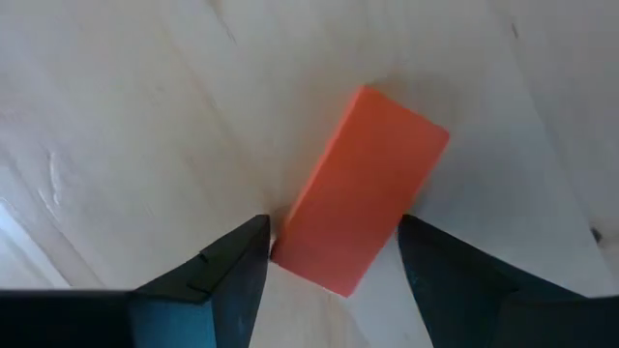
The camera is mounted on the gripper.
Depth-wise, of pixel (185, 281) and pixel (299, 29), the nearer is pixel (185, 281).
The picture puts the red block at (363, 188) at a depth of 9.8 centimetres.
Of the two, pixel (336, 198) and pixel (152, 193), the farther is pixel (152, 193).
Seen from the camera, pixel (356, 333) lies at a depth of 13.4 centimetres.
